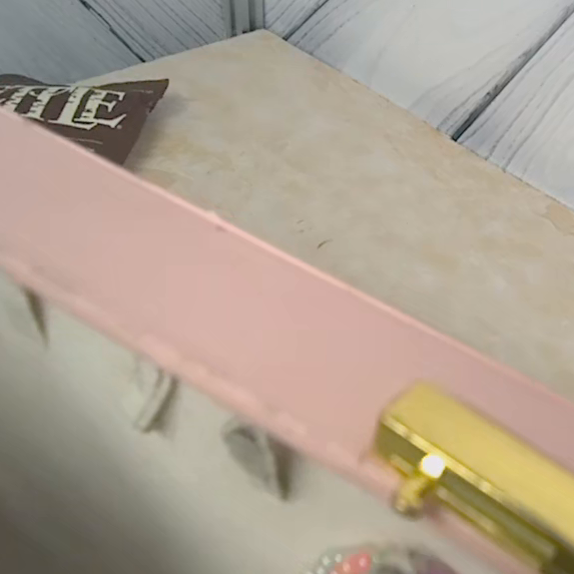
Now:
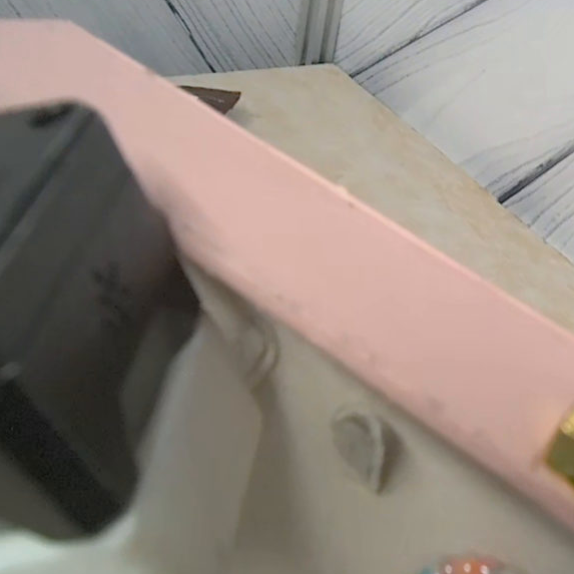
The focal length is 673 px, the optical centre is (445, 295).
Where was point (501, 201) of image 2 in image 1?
[455, 138]
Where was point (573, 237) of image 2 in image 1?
[531, 161]
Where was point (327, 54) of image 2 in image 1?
[256, 20]
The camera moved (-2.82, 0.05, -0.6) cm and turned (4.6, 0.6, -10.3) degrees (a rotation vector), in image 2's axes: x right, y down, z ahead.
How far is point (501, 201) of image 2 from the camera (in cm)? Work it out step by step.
Match in image 1: (455, 138)
Lens distortion: small, but non-square pixels can throw off triangulation
Depth by eye ~ 58.9 cm
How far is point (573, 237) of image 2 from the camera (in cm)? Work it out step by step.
Match in image 1: (531, 161)
Lens distortion: small, but non-square pixels can throw off triangulation
Depth by eye ~ 54.7 cm
